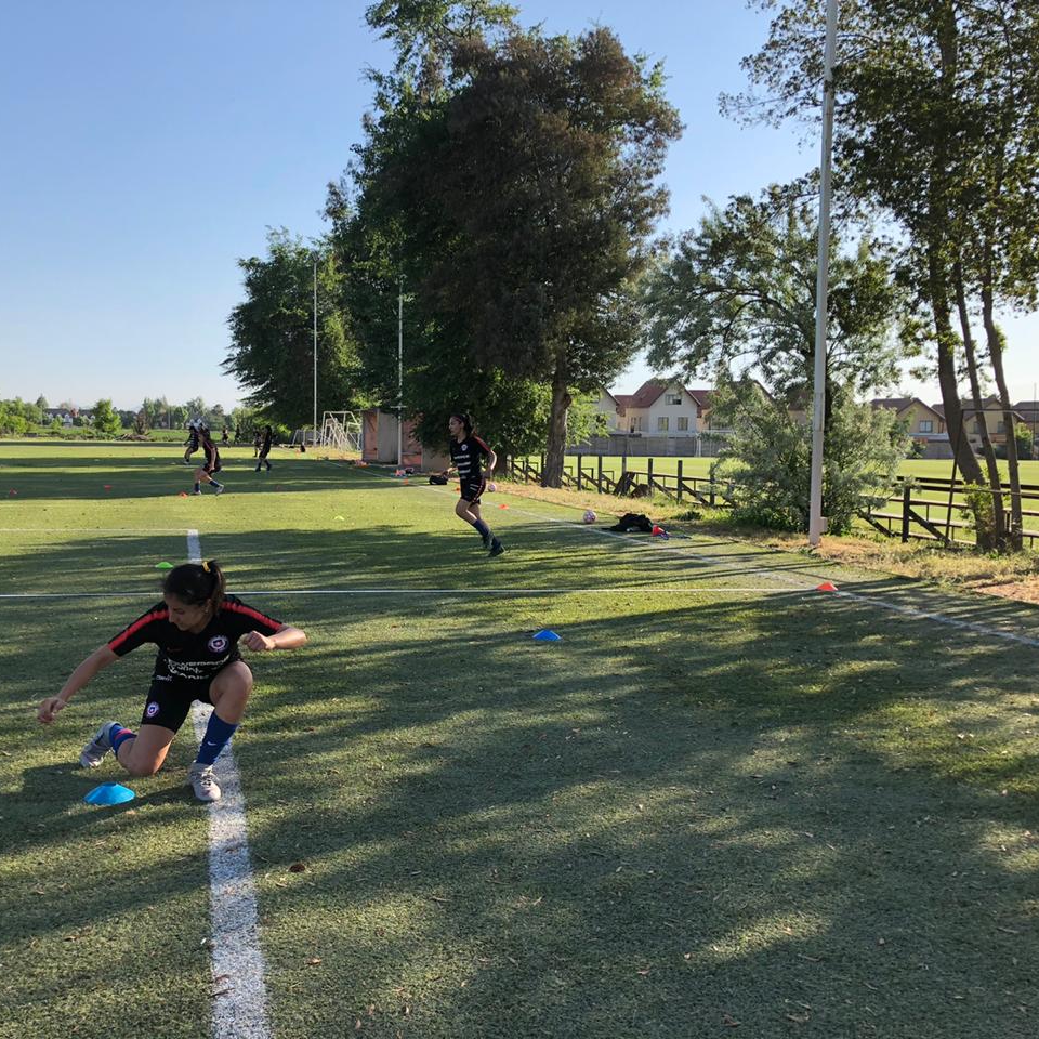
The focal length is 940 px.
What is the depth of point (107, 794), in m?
4.094
